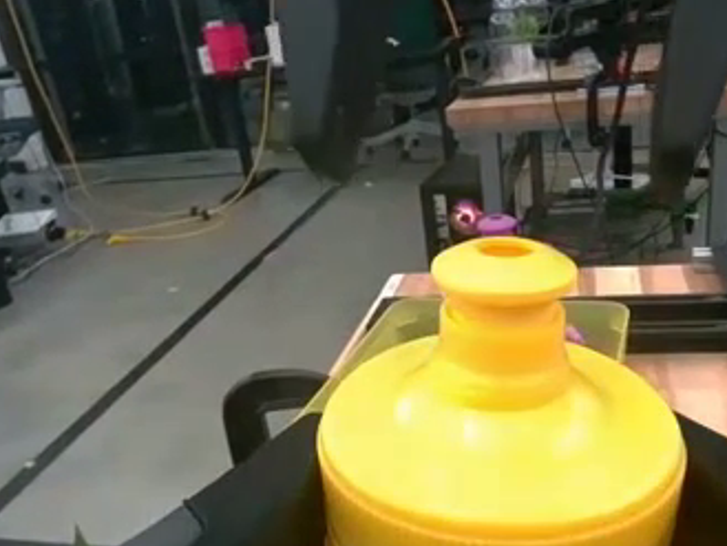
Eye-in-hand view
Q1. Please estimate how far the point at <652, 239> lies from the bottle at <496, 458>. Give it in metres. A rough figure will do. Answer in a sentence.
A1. The distance from the point at <652, 239> to the bottle at <496, 458> is 2.7 m.

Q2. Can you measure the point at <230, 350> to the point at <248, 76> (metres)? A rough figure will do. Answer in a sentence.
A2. In the real scene, the point at <230, 350> and the point at <248, 76> are separated by 2.0 m, point to point.

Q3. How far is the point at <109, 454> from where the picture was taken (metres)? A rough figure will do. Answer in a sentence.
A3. The estimated depth of the point at <109, 454> from the camera is 2.2 m.

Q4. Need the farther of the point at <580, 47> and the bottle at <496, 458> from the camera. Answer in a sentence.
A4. Of the point at <580, 47> and the bottle at <496, 458>, the more remote from the camera is the point at <580, 47>.

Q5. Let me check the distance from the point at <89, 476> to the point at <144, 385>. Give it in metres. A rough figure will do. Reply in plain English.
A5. Straight-line distance, the point at <89, 476> to the point at <144, 385>: 0.5 m.

